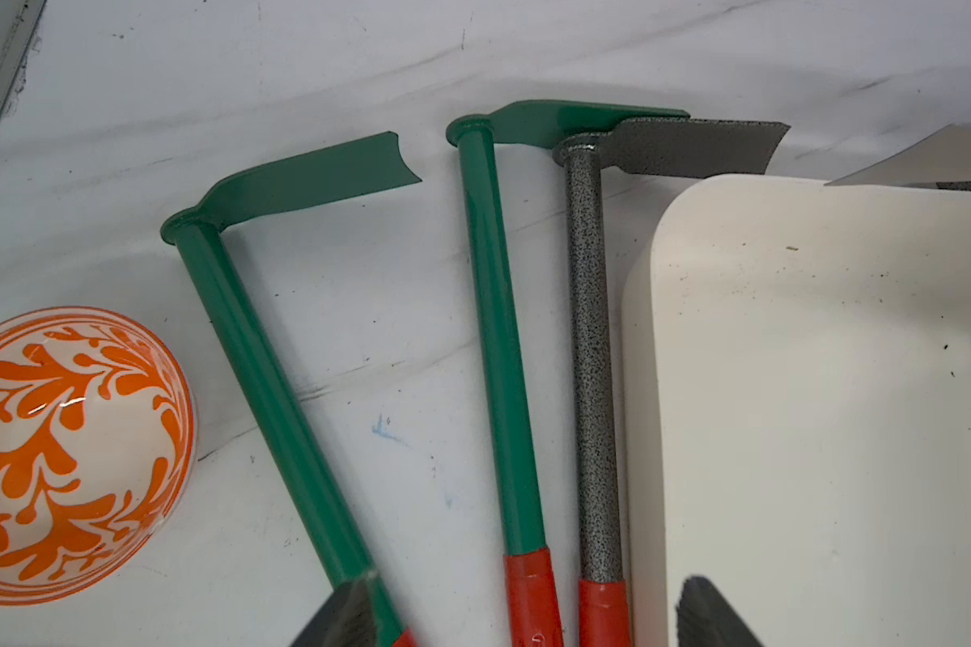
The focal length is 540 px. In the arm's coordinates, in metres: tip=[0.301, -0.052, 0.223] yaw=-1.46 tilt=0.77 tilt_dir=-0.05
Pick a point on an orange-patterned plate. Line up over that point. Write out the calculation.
Orange-patterned plate: pixel (48, 441)
Going straight down, the gripper lands at: (441, 511)
Gap right in the image ≈ -0.191 m
Gap up in the image ≈ 0.033 m
Image right, in the arm's axes = (cos(yaw), sin(yaw)) = (cos(-1.46), sin(-1.46)) = (0.111, -0.994)
Image up, in the arm's axes = (-sin(yaw), cos(yaw)) = (0.994, 0.111)
Move = gap right × image right + gap up × image up = -0.191 × (0.111, -0.994) + 0.033 × (0.994, 0.111) = (0.012, 0.194) m
New position = tip + move = (0.301, -0.052) + (0.012, 0.194) = (0.313, 0.142) m
Distance to move = √(0.012² + 0.194²) = 0.194 m
Already lined up (within 0.02 m)? 0.194 ≥ 0.02, so no
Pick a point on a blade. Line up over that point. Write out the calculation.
Blade: pixel (667, 147)
Going straight down, the gripper lands at: (441, 511)
Gap right in the image ≈ 0.126 m
Gap up in the image ≈ 0.191 m
Image right, in the arm's axes = (cos(yaw), sin(yaw)) = (cos(-1.46), sin(-1.46)) = (0.111, -0.994)
Image up, in the arm's axes = (-sin(yaw), cos(yaw)) = (0.994, 0.111)
Move = gap right × image right + gap up × image up = 0.126 × (0.111, -0.994) + 0.191 × (0.994, 0.111) = (0.204, -0.104) m
New position = tip + move = (0.301, -0.052) + (0.204, -0.104) = (0.505, -0.156) m
Distance to move = √(0.204² + (-0.104)²) = 0.229 m
Already lined up (within 0.02 m)? 0.229 ≥ 0.02, so no
